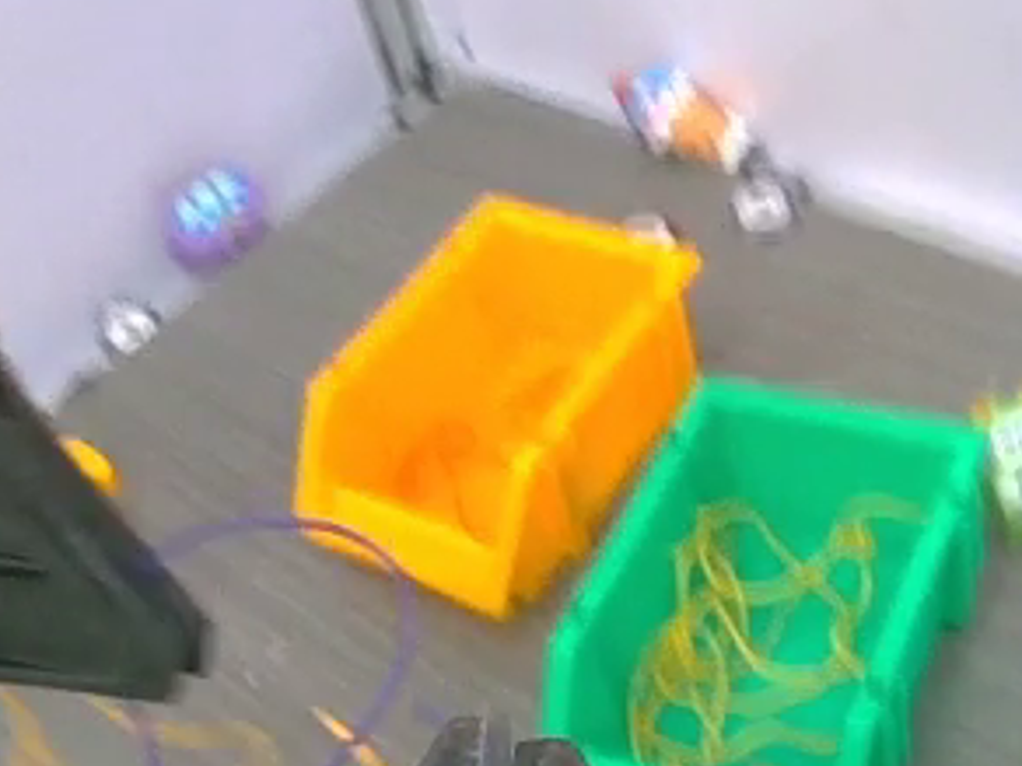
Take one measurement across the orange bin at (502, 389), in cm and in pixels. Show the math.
Real size ~ 18.1 cm
Edges: (392, 552), (607, 225)
Size in the image = sqrt((607 - 392)**2 + (552 - 225)**2) = 391 px
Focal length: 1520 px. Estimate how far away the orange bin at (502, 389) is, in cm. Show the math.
Depth = focal length * real size / size in the image = 1520 * 18.1 / 391 = 70.4 cm
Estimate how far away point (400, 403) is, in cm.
70.5
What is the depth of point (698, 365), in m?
0.734
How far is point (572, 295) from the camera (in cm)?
72.7
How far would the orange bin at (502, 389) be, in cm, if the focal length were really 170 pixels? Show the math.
Depth = focal length * real size / size in the image = 170 * 18.1 / 391 = 7.9 cm
